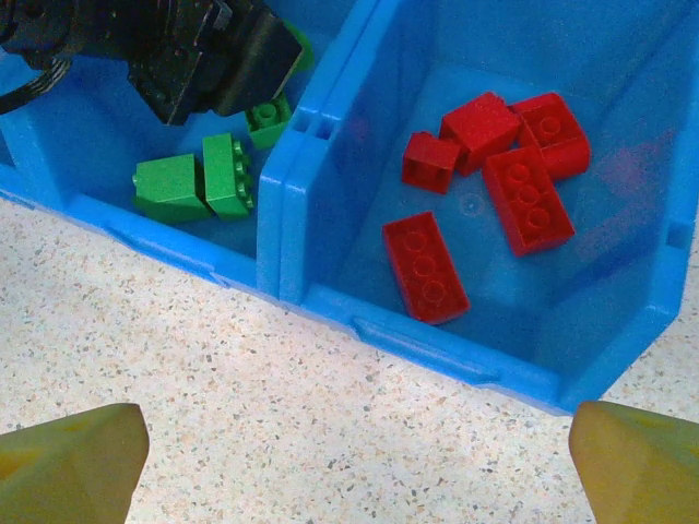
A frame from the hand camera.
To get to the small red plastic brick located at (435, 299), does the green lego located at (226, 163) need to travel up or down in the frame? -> down
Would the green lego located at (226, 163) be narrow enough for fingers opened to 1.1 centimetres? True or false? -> false
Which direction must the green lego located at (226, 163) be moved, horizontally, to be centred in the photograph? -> right
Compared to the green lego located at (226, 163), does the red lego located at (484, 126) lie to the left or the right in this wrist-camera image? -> right
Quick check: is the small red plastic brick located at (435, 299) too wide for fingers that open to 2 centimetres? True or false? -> true
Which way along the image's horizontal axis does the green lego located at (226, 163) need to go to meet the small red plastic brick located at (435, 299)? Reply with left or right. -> right
